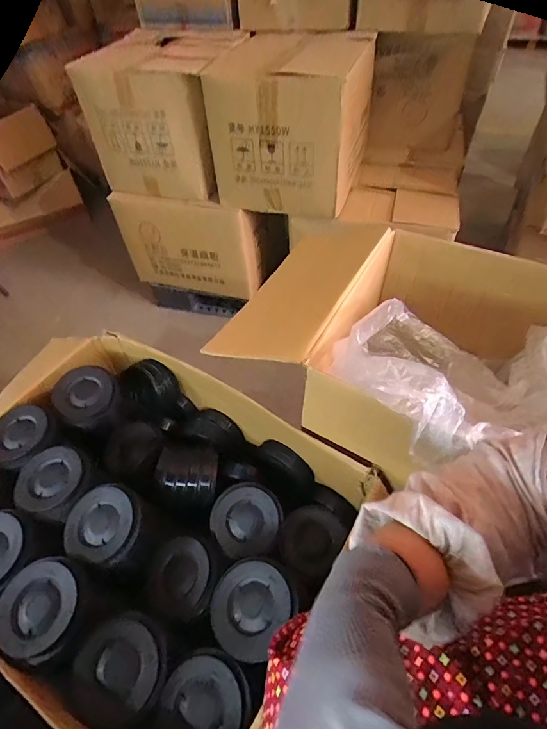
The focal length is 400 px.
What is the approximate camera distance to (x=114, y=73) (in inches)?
48.16

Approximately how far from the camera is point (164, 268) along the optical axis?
1.771 meters

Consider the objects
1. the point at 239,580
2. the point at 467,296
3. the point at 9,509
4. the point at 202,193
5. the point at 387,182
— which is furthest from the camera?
the point at 387,182

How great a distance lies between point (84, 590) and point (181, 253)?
1.397 meters

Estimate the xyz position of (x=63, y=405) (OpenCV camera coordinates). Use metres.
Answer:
(-0.392, 0.077, 0.736)

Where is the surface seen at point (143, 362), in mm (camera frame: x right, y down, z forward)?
(-263, -3, 801)

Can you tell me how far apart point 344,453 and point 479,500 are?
34.9cm

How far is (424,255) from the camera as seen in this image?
0.869 metres

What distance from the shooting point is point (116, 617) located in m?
0.543

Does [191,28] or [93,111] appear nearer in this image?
[93,111]

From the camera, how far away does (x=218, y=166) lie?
138.3 cm

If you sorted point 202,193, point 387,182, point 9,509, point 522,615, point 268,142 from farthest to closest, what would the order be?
point 387,182
point 202,193
point 268,142
point 9,509
point 522,615

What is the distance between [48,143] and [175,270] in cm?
111.7

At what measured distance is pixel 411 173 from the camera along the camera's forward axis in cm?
178.4

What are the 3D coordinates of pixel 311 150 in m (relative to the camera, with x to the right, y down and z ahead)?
(0.123, -0.694, 1.280)

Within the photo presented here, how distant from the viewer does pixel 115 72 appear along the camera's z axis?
1220 mm

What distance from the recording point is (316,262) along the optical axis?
1739 millimetres

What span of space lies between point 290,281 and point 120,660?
157.1 centimetres

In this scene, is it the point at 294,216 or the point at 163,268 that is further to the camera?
the point at 163,268

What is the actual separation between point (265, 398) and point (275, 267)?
60.2 cm

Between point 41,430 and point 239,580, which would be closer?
point 239,580

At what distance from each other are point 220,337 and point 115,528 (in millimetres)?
1499

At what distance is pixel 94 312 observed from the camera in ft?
7.300
